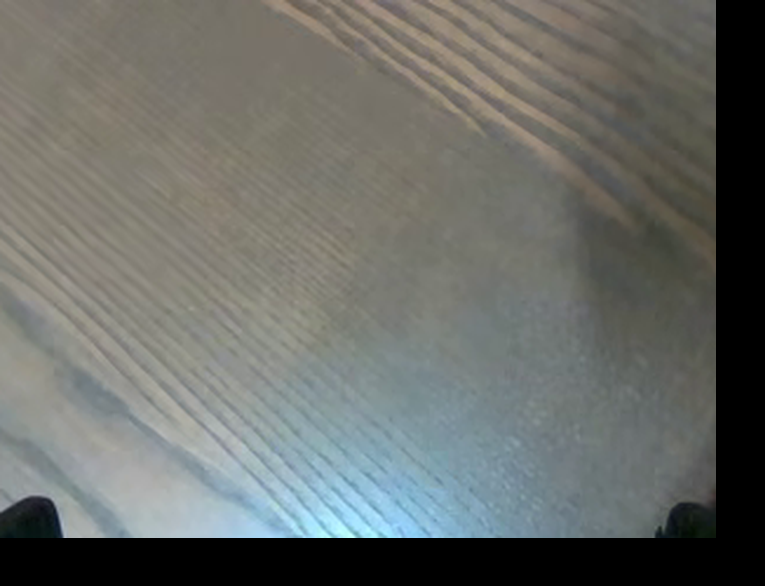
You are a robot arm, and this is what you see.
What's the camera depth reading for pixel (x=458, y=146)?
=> Pixel (x=458, y=146) lies at roughly 0.331 m from the camera.
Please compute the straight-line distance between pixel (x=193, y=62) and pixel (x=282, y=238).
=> A string stretched from pixel (x=193, y=62) to pixel (x=282, y=238) would measure 0.102 m.
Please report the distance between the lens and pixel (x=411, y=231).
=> From where the picture was taken, pixel (x=411, y=231) is about 0.328 m away.
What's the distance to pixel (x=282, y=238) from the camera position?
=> Relative to the camera, pixel (x=282, y=238) sits at a depth of 0.341 m.
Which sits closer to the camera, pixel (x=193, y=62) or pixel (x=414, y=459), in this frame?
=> The nearer to the camera, of pixel (x=193, y=62) and pixel (x=414, y=459), is pixel (x=414, y=459).
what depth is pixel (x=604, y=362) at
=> Measured from the camera, pixel (x=604, y=362) is 0.300 m away.
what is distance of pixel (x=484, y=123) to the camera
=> In camera coordinates, pixel (x=484, y=123) has a depth of 0.330 m.
